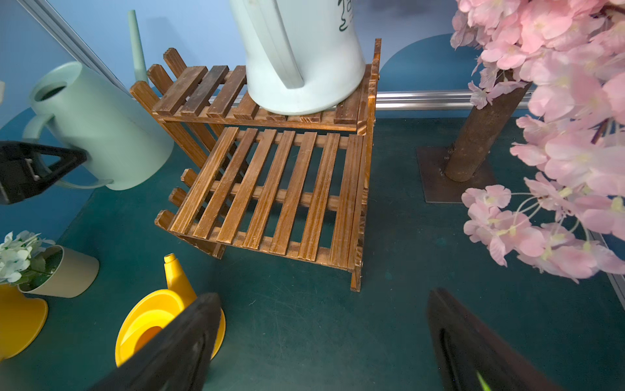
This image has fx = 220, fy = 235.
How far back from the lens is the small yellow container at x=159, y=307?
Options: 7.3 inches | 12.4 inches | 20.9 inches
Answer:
12.4 inches
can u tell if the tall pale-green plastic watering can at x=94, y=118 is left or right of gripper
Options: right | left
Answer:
left
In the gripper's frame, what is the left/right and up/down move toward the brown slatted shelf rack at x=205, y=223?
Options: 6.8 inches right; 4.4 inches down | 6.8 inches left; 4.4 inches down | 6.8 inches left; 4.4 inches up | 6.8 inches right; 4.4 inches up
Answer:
6.8 inches left; 4.4 inches down
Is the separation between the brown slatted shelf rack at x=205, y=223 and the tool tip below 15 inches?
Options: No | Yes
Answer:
Yes
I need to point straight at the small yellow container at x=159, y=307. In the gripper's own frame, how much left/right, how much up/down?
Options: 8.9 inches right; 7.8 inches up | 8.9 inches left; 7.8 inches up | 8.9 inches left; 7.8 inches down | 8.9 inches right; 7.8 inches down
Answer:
8.9 inches left; 7.8 inches down
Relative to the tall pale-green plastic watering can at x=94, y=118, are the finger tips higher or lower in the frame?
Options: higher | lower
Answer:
lower
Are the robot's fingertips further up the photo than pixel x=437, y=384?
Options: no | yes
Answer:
yes
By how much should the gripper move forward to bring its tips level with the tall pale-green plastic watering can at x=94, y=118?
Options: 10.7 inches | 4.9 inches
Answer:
10.7 inches
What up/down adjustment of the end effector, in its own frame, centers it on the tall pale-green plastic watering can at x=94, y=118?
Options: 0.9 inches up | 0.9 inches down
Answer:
0.9 inches up
